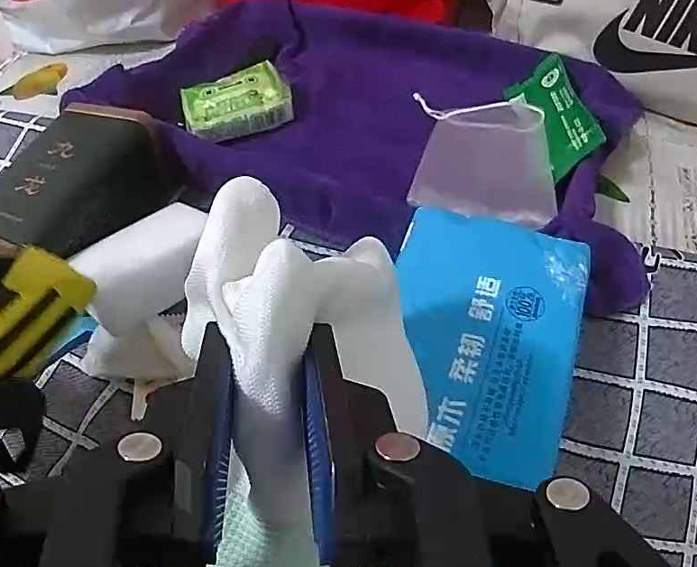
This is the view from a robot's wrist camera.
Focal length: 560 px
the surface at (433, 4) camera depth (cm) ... 43
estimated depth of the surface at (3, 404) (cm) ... 16
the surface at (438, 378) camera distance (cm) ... 21
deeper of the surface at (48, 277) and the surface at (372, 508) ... surface at (48, 277)
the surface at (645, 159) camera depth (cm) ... 35
